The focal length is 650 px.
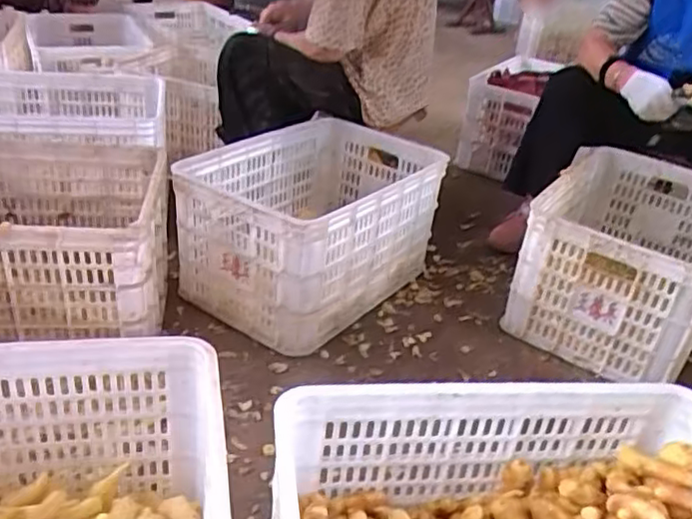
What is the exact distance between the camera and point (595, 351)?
126.7 centimetres

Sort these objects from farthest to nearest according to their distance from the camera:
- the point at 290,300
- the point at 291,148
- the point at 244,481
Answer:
the point at 291,148, the point at 290,300, the point at 244,481

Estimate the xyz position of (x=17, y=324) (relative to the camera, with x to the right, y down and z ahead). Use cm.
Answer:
(-51.0, 10.1, 100.0)

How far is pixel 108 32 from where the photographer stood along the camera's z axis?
2.02 meters

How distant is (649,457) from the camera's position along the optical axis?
2.600 feet

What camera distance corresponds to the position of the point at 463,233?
1.70 m

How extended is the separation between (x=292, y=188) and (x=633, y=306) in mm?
779

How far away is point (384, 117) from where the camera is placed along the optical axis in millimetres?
1590

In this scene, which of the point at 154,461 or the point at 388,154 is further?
the point at 388,154

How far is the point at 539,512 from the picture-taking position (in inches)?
31.02

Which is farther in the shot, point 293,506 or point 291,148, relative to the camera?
point 291,148

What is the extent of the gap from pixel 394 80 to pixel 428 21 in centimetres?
18.6

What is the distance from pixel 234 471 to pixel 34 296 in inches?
16.08

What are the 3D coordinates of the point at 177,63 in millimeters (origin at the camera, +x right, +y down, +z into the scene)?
(-509, -591, 1951)

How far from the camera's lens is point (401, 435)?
0.78 meters

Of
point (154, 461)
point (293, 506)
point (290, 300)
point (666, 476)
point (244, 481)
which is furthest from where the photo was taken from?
point (290, 300)

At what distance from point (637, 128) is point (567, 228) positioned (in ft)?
1.50

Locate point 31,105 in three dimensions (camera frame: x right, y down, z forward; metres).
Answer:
(-0.724, -0.355, 1.483)

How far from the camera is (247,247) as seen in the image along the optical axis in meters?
1.17

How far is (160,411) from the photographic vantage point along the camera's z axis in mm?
820

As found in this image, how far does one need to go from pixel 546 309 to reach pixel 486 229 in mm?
454

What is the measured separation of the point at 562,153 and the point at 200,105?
908 mm

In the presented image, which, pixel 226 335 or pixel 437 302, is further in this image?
pixel 437 302
